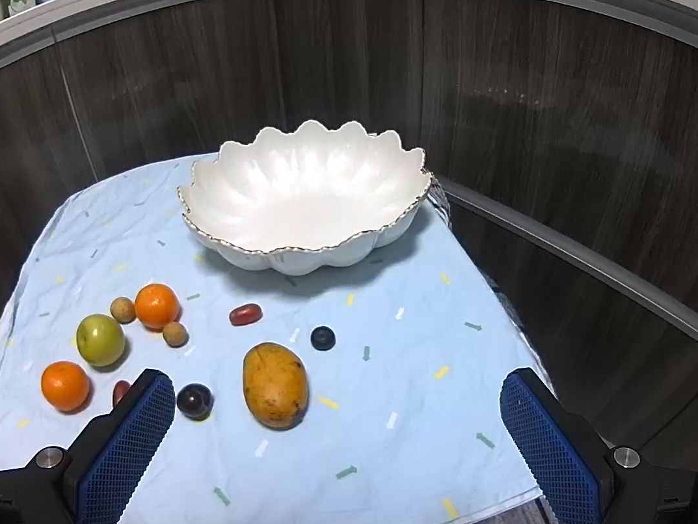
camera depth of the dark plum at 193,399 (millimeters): 277
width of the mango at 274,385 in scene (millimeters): 48
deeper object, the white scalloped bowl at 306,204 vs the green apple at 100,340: white scalloped bowl
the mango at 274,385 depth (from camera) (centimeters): 27.1
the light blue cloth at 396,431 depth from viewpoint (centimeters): 26.7
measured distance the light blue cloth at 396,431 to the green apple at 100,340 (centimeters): 25.9
